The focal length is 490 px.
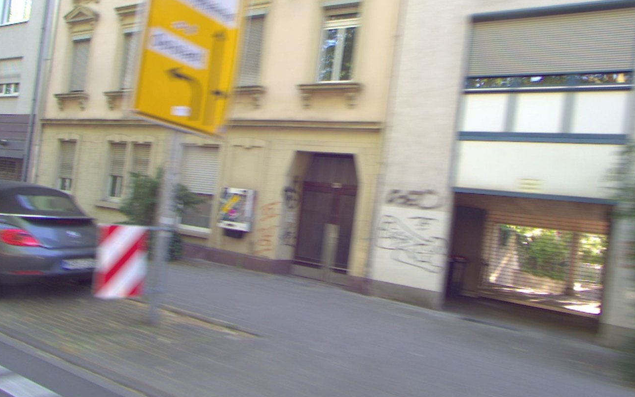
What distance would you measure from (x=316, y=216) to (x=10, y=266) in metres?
7.49

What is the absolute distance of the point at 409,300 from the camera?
1004 centimetres

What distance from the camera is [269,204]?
12.1 meters

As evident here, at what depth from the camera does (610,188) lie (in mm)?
8443

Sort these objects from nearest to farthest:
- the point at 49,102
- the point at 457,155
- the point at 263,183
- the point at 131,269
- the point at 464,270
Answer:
the point at 131,269 < the point at 457,155 < the point at 263,183 < the point at 464,270 < the point at 49,102

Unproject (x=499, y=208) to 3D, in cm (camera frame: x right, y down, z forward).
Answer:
(449, 25, 1220)

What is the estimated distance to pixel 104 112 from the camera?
51.4ft

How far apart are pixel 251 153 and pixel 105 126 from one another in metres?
6.04

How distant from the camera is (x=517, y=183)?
9.34 m

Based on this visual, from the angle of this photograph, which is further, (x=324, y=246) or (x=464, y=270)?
(x=464, y=270)

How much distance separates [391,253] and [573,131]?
13.3 feet

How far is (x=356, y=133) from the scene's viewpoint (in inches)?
437

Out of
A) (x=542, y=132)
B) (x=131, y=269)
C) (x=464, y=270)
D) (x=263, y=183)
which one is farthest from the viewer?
(x=464, y=270)

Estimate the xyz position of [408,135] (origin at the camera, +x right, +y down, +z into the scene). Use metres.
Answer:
(1.92, -1.29, 10.47)

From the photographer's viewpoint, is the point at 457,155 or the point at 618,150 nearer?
the point at 618,150

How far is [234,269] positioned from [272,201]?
6.13 ft

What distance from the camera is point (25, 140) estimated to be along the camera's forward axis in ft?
58.0

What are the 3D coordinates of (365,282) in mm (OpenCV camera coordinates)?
(1025, 1757, 10488)

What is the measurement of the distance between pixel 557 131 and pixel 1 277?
9186 mm

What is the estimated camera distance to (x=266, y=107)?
12.5 meters

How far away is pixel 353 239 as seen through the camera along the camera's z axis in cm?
1184

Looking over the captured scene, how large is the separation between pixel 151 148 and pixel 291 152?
17.0 feet

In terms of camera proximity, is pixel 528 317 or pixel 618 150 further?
pixel 528 317
